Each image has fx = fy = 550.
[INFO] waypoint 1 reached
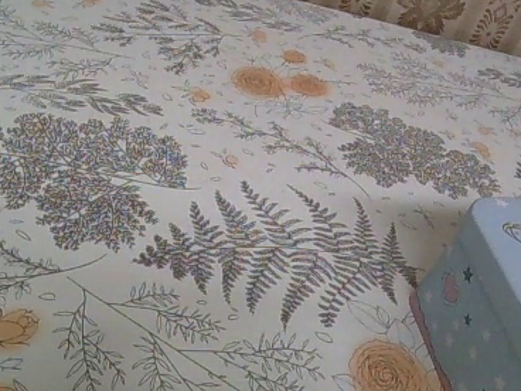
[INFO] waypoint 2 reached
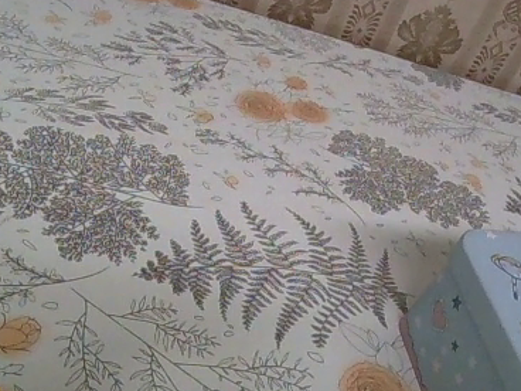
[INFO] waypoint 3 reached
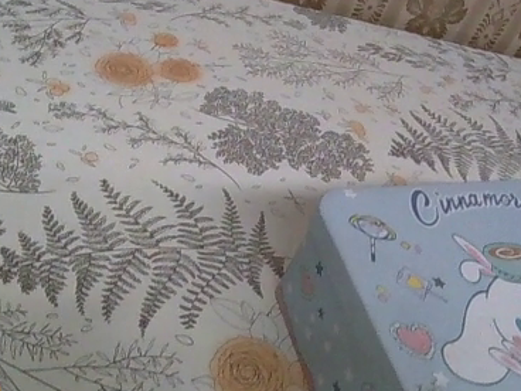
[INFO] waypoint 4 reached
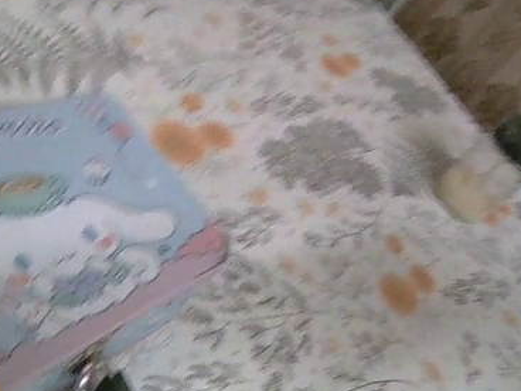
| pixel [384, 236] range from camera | 19.7 inches |
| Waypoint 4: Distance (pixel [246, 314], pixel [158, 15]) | 12.7 inches |
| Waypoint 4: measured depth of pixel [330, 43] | 27.0 inches |
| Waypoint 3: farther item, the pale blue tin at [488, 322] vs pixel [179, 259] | pixel [179, 259] |
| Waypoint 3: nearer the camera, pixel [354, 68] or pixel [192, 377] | pixel [192, 377] |
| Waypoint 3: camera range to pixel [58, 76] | 14.7 inches |
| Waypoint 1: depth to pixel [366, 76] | 18.2 inches |
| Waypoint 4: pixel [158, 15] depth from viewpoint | 21.3 inches |
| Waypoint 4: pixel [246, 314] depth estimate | 14.7 inches |
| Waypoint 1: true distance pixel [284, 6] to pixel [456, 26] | 7.2 inches |
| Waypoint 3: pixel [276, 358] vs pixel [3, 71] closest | pixel [276, 358] |
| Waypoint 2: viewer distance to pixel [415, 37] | 22.2 inches |
